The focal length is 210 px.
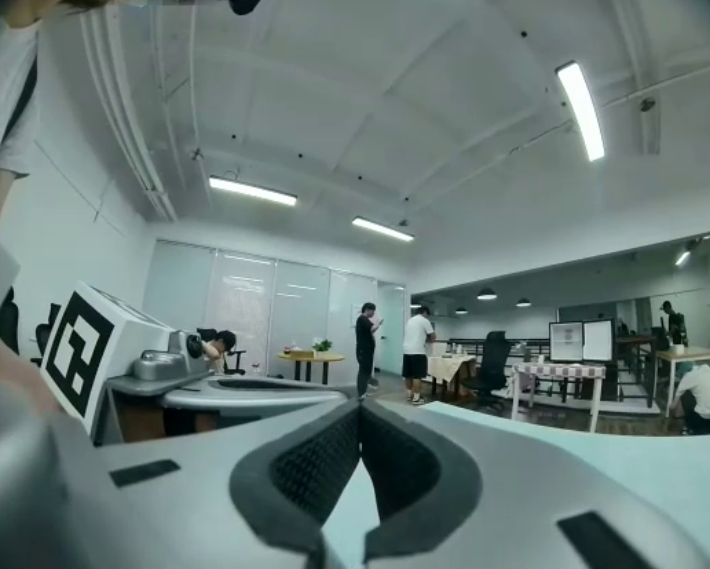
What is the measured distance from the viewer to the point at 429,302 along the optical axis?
569.3 centimetres

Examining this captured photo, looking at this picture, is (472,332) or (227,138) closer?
(227,138)

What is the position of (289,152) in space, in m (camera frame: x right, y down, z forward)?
(-0.995, -2.026, 2.850)

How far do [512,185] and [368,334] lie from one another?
3.60 meters

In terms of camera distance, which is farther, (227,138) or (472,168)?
(472,168)

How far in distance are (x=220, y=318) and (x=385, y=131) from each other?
3.72 meters

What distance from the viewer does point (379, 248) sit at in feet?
15.91

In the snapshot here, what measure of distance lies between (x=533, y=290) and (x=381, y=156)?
5.44 metres

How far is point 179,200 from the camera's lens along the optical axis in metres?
2.98

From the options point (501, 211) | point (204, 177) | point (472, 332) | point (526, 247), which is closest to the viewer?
point (204, 177)

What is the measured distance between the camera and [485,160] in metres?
2.64

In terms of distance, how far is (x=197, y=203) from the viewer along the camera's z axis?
3.14 m

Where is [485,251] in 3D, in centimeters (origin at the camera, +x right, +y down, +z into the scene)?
(242.1, -65.0, 349.5)

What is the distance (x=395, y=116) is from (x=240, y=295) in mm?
3500

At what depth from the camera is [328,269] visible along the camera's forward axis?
4130 mm

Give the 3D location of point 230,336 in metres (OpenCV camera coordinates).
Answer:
(-1.366, 0.554, 2.038)

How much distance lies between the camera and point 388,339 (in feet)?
16.43

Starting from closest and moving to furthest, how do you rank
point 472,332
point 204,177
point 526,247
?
point 204,177
point 526,247
point 472,332

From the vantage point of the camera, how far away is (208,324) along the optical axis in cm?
292.4

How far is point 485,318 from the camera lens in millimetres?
5472

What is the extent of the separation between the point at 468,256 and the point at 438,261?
30.65 inches

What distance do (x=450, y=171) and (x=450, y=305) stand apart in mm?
4023

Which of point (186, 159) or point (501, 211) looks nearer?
point (186, 159)
